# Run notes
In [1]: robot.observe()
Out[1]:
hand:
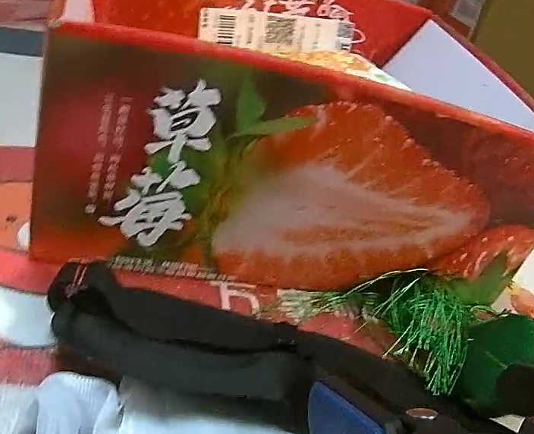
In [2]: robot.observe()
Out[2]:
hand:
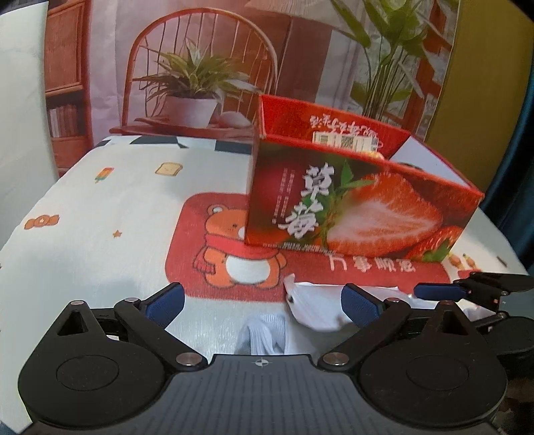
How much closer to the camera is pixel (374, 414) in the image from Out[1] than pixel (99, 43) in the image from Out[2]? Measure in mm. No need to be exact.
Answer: 318
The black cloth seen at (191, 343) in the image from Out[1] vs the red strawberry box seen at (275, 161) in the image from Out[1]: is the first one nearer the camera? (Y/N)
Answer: Y.
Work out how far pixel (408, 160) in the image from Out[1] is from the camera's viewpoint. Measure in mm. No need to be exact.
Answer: 266
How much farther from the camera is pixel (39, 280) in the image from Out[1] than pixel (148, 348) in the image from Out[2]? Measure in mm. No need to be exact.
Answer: 192
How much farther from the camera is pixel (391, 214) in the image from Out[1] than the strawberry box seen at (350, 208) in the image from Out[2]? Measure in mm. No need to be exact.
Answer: 42
